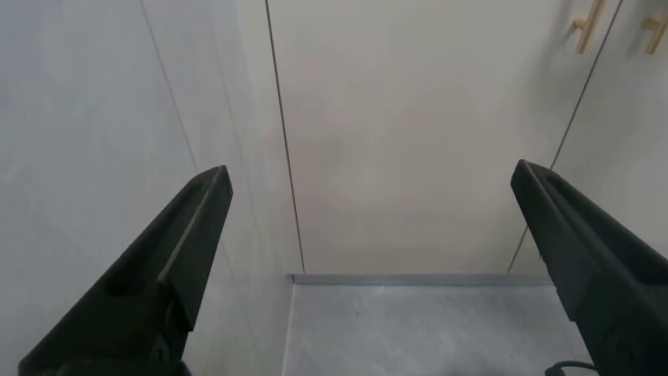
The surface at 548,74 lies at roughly 46.1 cm from the camera.
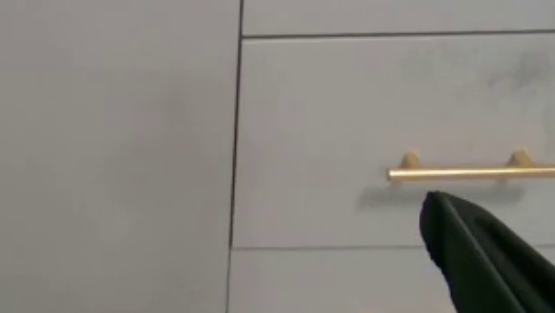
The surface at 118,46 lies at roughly 44.6 cm from the camera.
